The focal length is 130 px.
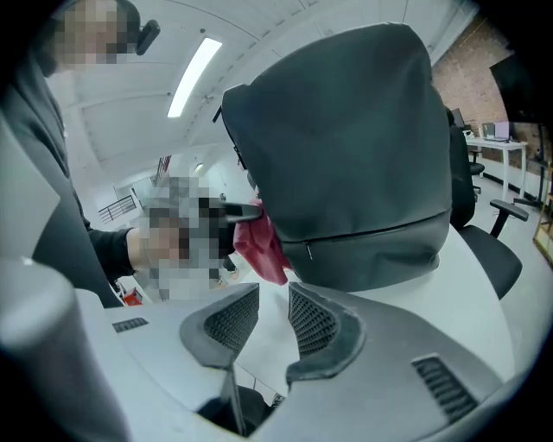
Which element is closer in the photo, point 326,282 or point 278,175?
point 278,175

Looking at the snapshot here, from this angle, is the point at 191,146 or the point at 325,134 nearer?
the point at 325,134

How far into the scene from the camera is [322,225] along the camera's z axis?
17.0 centimetres

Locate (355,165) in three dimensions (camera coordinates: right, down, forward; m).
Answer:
(0.087, -0.057, 0.121)

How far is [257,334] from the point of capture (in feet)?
0.704

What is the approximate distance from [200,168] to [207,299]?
5718mm

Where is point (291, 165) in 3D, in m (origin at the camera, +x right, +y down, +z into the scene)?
(0.021, -0.063, 0.146)

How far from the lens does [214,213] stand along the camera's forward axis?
210mm

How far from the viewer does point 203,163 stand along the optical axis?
4213mm

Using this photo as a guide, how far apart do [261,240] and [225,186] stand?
15.292 feet

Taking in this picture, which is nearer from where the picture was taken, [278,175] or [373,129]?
[373,129]

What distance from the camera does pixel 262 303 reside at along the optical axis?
292 millimetres

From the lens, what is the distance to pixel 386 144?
0.098 meters

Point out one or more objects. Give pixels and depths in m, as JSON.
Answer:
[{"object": "backpack", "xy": [346, 146], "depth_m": 0.115}, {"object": "cloth", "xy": [259, 243], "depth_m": 0.243}]

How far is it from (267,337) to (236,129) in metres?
0.350

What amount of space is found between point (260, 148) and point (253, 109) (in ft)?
0.156

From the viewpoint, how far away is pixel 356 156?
11.7 centimetres

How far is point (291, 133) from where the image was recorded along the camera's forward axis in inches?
4.99
